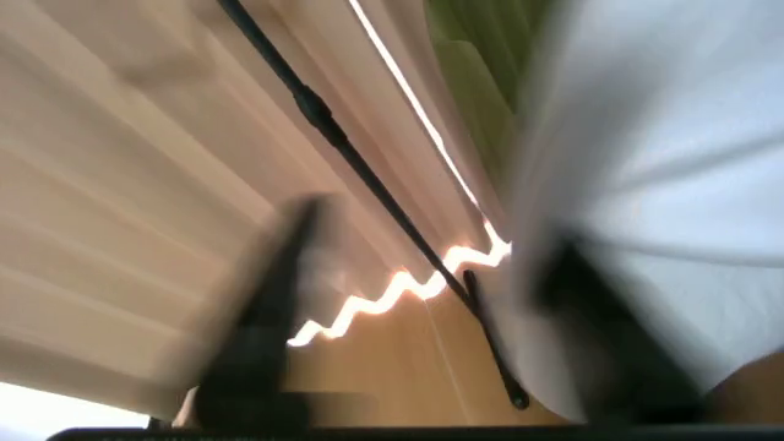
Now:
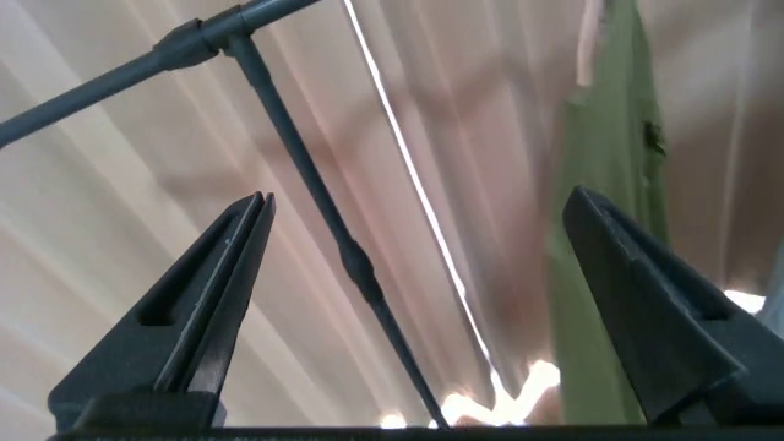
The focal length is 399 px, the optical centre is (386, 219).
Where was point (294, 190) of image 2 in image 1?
[248, 59]
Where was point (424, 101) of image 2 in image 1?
out of view
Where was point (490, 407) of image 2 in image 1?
[490, 251]
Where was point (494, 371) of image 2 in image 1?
[488, 217]
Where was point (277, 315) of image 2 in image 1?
[271, 192]
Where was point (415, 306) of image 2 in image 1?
[400, 165]
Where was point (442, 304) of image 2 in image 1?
[425, 158]
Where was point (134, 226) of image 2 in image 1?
[111, 125]
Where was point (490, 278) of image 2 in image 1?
[466, 125]
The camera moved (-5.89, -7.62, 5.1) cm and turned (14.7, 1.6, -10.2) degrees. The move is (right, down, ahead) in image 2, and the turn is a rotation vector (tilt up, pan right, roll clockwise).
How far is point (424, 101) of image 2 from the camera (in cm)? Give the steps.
In image 1: out of view, so can't triangulate
Depth: about 63.5 cm
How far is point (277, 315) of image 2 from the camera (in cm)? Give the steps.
In image 1: (271, 192)
Lens distortion: small
Without the rotation = (271, 192) rotated by (-14.7, -1.6, 10.2) degrees = (255, 273)
Shift in y = 273 - 315 = -42 px
Pixels from centre = 273 - 219 = 54 px
Depth = (focal length * move down - pixels from centre * move ahead) / shift = (399 * (-7.62) - 54 * 5.1) / (-42) = (-3040.38 - 275.4) / (-42) = -3315.78 / (-42) = 78.9 cm
